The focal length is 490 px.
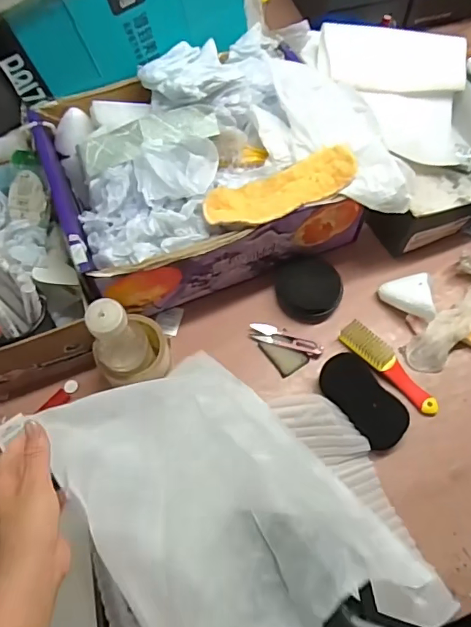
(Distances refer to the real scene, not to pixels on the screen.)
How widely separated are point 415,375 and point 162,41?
58.8cm

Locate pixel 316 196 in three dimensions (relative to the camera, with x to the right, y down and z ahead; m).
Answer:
(0.102, -0.148, 0.617)

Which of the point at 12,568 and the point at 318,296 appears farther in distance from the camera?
the point at 318,296

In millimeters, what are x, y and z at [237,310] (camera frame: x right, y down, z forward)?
(2, -4, 718)

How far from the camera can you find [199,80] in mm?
637

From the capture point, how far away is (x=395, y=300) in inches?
27.41

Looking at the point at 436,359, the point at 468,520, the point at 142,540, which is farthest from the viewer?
the point at 436,359

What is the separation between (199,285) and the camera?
0.68 metres

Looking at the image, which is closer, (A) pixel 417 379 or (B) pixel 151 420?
(B) pixel 151 420

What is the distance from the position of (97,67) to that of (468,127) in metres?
0.59

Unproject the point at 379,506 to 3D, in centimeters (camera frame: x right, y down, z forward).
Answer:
(17.3, 23.1, 58.0)

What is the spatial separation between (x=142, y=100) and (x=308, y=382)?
478mm

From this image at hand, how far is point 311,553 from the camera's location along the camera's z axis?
12.11 inches

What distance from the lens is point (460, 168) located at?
2.656 ft

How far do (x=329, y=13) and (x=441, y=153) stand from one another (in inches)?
14.13

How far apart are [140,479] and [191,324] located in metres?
0.32

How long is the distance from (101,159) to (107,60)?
0.462 feet

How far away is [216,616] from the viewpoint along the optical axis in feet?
1.03

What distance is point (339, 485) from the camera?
405 mm

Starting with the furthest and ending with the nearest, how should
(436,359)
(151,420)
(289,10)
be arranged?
(289,10), (436,359), (151,420)

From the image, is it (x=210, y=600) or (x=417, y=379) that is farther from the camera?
(x=417, y=379)

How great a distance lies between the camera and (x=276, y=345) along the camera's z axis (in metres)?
0.68

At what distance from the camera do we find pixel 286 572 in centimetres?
31.1
